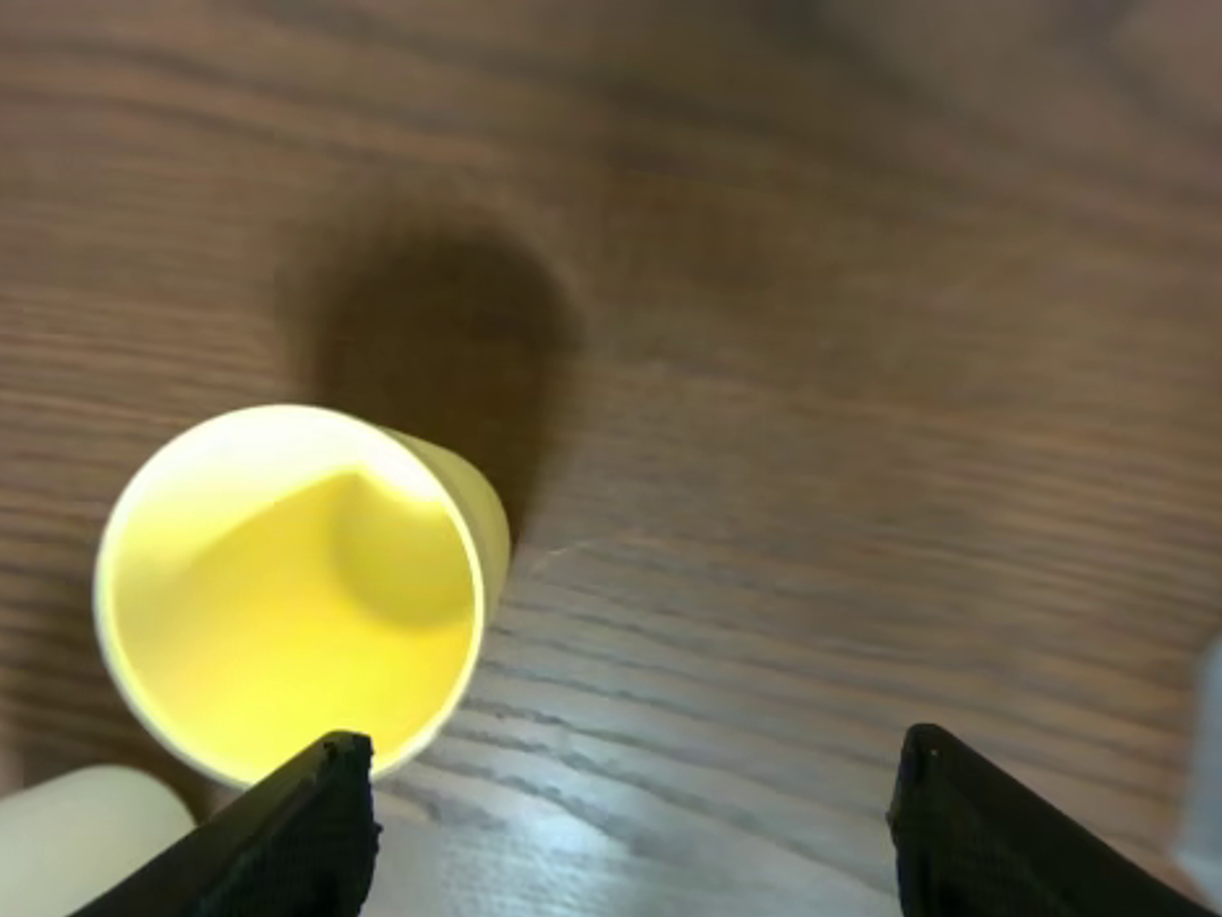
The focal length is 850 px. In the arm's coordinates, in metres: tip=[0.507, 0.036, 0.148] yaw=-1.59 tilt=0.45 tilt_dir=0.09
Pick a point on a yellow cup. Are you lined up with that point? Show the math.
Yellow cup: at (304, 557)
Going straight down, the gripper lands at: (638, 581)
Error right in the image: about -0.093 m
Error up in the image: about 0.007 m
Image right, in the arm's axes = (cos(yaw), sin(yaw)) = (cos(-1.59), sin(-1.59)) = (-0.019, -1.000)
Image up, in the arm's axes = (-sin(yaw), cos(yaw)) = (1.000, -0.019)
Move = error right * image right + error up * image up = -0.093 * (-0.019, -1.000) + 0.007 * (1.000, -0.019) = (0.009, 0.093) m
Goal = tip + move = (0.507, 0.036) + (0.009, 0.093) = (0.516, 0.129) m
Length of the move = sqrt(0.009^2 + 0.093^2) = 0.093 m
Lined up (within 0.02 m)? 0.093 >= 0.02, so no
